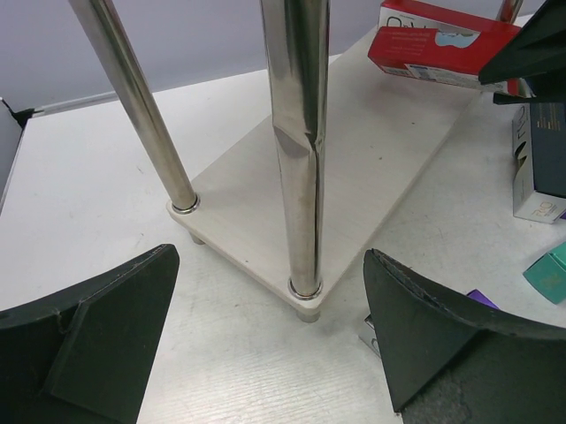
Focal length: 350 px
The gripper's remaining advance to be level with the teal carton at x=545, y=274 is 9.1 cm.
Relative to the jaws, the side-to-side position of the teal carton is 26.2 cm right.
